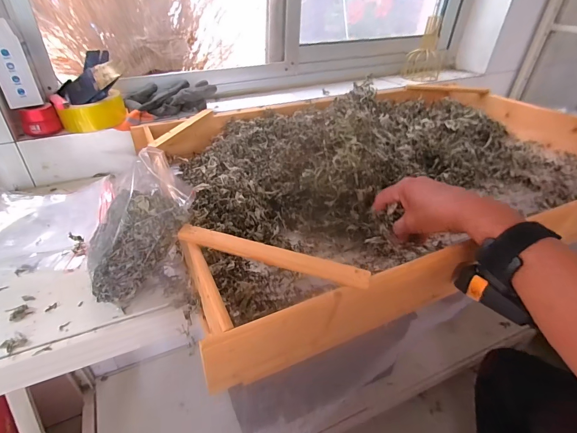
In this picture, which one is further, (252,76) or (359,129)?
(252,76)

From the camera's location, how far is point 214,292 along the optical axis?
0.293m

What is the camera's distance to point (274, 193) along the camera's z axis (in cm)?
50.3

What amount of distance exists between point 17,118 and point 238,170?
0.424m

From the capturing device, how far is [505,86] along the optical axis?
1.106m

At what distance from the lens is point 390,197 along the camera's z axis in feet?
1.426

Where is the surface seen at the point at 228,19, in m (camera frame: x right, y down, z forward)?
(-0.164, -0.520, 0.853)

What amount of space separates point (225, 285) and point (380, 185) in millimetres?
324

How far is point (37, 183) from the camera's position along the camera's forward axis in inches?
23.16

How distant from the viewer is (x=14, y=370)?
0.310 m

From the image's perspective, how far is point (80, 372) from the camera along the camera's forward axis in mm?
889

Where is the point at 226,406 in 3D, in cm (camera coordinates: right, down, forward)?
(-18.0, 53.3, 90.0)

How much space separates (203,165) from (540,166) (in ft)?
2.186

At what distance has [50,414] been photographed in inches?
32.54

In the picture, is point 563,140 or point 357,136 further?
point 563,140

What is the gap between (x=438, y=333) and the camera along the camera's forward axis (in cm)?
113.7

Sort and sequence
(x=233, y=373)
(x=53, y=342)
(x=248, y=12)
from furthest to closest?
1. (x=248, y=12)
2. (x=53, y=342)
3. (x=233, y=373)

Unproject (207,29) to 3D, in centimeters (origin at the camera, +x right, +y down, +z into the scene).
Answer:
(-22.0, -49.8, 85.3)

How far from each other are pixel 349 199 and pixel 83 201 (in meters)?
0.440

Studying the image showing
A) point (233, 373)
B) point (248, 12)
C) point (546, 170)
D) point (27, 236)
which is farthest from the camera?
point (248, 12)

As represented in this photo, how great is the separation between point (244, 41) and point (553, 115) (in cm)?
74.1

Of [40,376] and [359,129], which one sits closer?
[40,376]

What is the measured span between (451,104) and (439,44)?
39.8 cm
